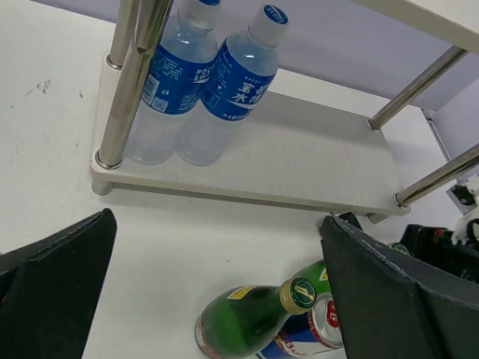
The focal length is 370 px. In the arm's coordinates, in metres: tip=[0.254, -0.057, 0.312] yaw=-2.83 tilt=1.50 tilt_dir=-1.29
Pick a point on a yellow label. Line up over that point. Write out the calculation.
Yellow label: at (238, 295)
Going straight down, the gripper lands at: (106, 347)
Error right in the image: about 0.102 m
Error up in the image: about 0.040 m
Image right, in the arm's axes = (cos(yaw), sin(yaw)) = (cos(-2.83), sin(-2.83)) = (-0.952, -0.307)
Image up, in the arm's axes = (-sin(yaw), cos(yaw)) = (0.307, -0.952)
Move = error right * image right + error up * image up = 0.102 * (-0.952, -0.307) + 0.040 * (0.307, -0.952) = (-0.085, -0.069) m
New position = tip + move = (0.254, -0.057) + (-0.085, -0.069) = (0.169, -0.126) m
Length of the move = sqrt((-0.085)^2 + (-0.069)^2) = 0.109 m
Lined up to begin with (within 0.02 m)? 0.109 >= 0.02, so no
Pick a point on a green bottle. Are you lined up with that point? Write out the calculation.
Green bottle: at (246, 316)
Going straight down, the gripper lands at: (106, 347)
Error right in the image: about 0.105 m
Error up in the image: about 0.017 m
Image right, in the arm's axes = (cos(yaw), sin(yaw)) = (cos(-2.83), sin(-2.83)) = (-0.952, -0.307)
Image up, in the arm's axes = (-sin(yaw), cos(yaw)) = (0.307, -0.952)
Move = error right * image right + error up * image up = 0.105 * (-0.952, -0.307) + 0.017 * (0.307, -0.952) = (-0.095, -0.048) m
New position = tip + move = (0.254, -0.057) + (-0.095, -0.048) = (0.159, -0.105) m
Length of the move = sqrt((-0.095)^2 + (-0.048)^2) = 0.106 m
Lined up (within 0.02 m)? 0.106 >= 0.02, so no
